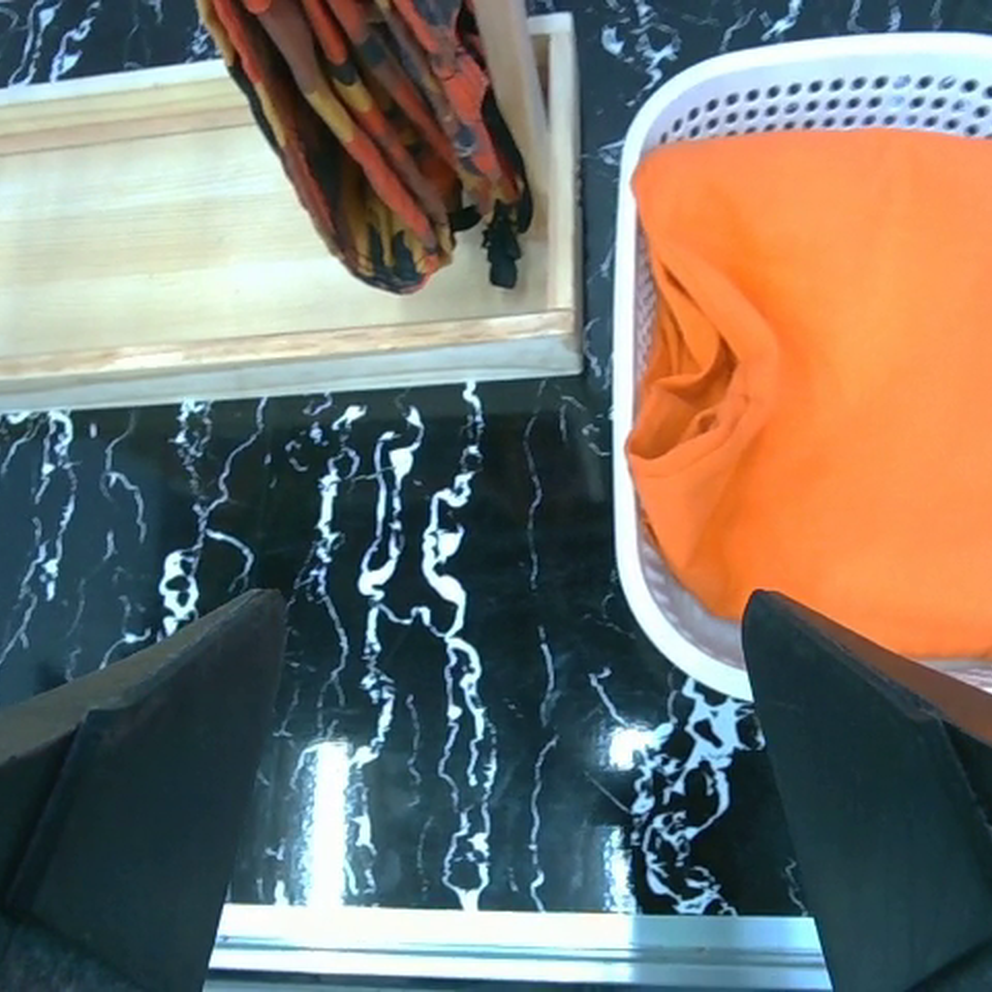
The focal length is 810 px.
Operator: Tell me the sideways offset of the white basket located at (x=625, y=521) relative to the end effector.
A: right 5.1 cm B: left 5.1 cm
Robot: A: right 5.1 cm
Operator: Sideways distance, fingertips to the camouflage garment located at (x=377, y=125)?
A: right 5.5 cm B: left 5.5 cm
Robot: B: left 5.5 cm
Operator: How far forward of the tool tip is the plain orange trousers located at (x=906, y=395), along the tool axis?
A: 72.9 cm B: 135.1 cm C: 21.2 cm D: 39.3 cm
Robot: C: 21.2 cm
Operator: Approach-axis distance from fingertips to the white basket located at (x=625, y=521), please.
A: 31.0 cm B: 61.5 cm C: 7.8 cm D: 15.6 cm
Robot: D: 15.6 cm
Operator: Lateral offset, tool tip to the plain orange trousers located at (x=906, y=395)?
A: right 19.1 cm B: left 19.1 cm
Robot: A: right 19.1 cm
